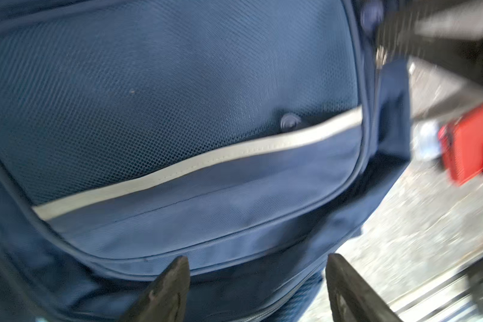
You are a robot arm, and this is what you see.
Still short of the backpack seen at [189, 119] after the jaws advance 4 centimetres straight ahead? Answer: yes
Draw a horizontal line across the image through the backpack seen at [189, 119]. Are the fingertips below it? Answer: yes
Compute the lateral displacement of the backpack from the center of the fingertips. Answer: left: 4.4 centimetres
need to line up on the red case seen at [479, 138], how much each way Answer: right: 25.1 centimetres, up: 0.2 centimetres
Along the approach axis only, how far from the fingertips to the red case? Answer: 15.1 centimetres
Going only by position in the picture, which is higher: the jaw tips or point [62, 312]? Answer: the jaw tips
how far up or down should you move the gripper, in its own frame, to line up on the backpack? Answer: up: 4.9 centimetres
